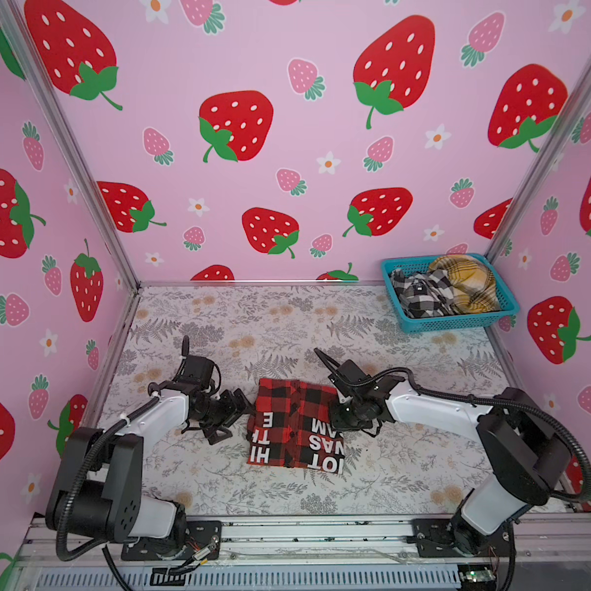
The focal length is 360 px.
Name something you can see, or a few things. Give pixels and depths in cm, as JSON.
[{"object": "teal plastic basket", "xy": [508, 307], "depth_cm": 106.3}, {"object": "black white plaid shirt", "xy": [420, 296], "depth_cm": 106.4}, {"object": "yellow plaid shirt", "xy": [475, 282], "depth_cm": 108.1}]
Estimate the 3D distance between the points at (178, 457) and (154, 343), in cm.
36.4
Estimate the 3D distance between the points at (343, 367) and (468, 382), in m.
0.478
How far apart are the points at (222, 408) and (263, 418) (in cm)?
13.4
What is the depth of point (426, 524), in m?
0.767
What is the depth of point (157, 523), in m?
0.636
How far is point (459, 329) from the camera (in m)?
1.104
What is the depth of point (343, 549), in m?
0.744
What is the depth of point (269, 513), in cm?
79.1
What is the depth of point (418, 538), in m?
0.751
